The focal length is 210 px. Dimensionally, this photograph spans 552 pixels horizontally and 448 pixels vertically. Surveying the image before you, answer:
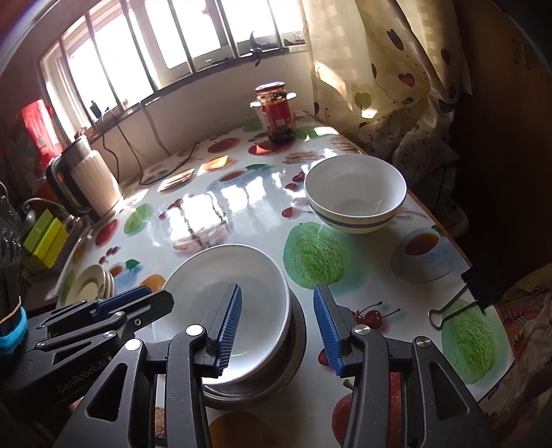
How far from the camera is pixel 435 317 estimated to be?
5.76 inches

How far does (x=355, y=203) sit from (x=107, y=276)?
375 millimetres

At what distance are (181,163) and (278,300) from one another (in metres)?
0.51

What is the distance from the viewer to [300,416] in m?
0.12

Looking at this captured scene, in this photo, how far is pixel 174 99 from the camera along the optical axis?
0.51 meters

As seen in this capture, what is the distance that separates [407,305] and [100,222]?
2.157 feet

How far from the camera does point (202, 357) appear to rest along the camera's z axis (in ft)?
0.21

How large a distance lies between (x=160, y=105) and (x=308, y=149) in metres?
0.51

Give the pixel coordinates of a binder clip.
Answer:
(462, 299)

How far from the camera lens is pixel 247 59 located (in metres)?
0.47

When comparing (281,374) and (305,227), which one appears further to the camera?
(305,227)

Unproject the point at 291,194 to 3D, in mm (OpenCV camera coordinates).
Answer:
(24, -59, 309)

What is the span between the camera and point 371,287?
0.617 feet

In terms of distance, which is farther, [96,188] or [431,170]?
[431,170]

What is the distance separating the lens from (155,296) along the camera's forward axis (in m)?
0.13

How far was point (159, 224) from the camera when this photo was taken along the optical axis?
346 millimetres

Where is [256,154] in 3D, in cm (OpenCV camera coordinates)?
(-4.0, -17.1, 43.1)

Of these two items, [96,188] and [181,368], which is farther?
[96,188]
